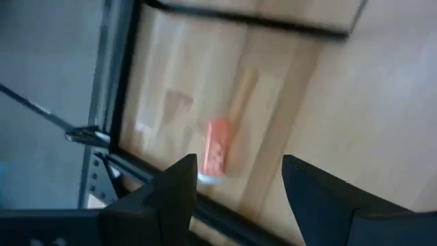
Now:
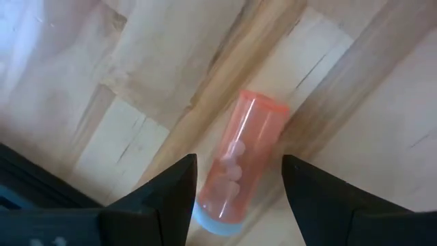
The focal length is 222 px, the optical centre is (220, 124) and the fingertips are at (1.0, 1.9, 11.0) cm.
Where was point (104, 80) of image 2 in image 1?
[187, 124]
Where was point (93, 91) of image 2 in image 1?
[184, 131]
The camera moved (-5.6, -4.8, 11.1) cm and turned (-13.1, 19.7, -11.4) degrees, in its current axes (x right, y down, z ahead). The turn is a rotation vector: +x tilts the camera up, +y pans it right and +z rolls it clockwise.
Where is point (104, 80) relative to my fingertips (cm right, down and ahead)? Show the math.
Same point in image 1: (187, 124)
Lens distortion: small
Corrected for the turn = (187, 124) rotated by (13.1, -19.7, 11.4) degrees = (105, 53)
Parallax in y = 53 - 80 = -27 px
Pixels from centre = 53 - 124 = -71 px
Depth = (focal length × move down - pixels from centre × move ahead) / parallax = (222 × (-4.8) - (-71) × 11.1) / (-27) = (-1065.6 - (-788.1)) / (-27) = -277.5 / (-27) = 10.3 cm
Right of the camera = (x - centre x) × depth / focal length = (104 - 220) × 10.3 / 222 = -5.4 cm
Down from the camera = (y - centre y) × depth / focal length = (80 - 124) × 10.3 / 222 = -2.0 cm
From the fingertips = (right, down, depth) - fingertips = (-5.4, -2.0, 10.3) - (1.0, 1.9, 11.0) = (-6.4, -3.9, -0.7) cm
Would closing now pinch that exact spot? no
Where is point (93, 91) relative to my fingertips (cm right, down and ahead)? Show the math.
Same point in image 1: (184, 131)
Lens distortion: small
Corrected for the turn = (184, 131) rotated by (13.1, -19.7, 11.4) degrees = (100, 60)
Parallax in y = 60 - 91 = -31 px
Pixels from centre = 60 - 124 = -64 px
Depth = (focal length × move down - pixels from centre × move ahead) / parallax = (222 × (-4.8) - (-64) × 11.1) / (-31) = (-1065.6 - (-710.4)) / (-31) = -355.2 / (-31) = 11.5 cm
Right of the camera = (x - centre x) × depth / focal length = (93 - 220) × 11.5 / 222 = -6.6 cm
Down from the camera = (y - centre y) × depth / focal length = (91 - 124) × 11.5 / 222 = -1.7 cm
From the fingertips = (right, down, depth) - fingertips = (-6.6, -1.7, 11.5) - (1.0, 1.9, 11.0) = (-7.6, -3.6, 0.5) cm
Would closing now pinch that exact spot? no
